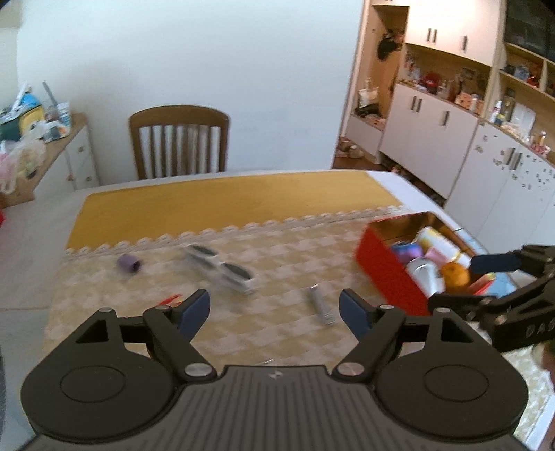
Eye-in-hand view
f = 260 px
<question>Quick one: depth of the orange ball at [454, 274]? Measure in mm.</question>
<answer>307 millimetres</answer>
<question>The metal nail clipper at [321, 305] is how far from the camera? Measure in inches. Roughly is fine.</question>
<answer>12 inches</answer>
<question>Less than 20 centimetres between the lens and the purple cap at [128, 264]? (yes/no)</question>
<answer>no</answer>
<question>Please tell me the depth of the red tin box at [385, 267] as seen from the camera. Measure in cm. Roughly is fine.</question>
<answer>32 centimetres</answer>
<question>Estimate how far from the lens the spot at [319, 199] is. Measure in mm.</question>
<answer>506 millimetres</answer>
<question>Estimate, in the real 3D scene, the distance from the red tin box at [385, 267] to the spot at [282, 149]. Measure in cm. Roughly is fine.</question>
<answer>109 centimetres</answer>
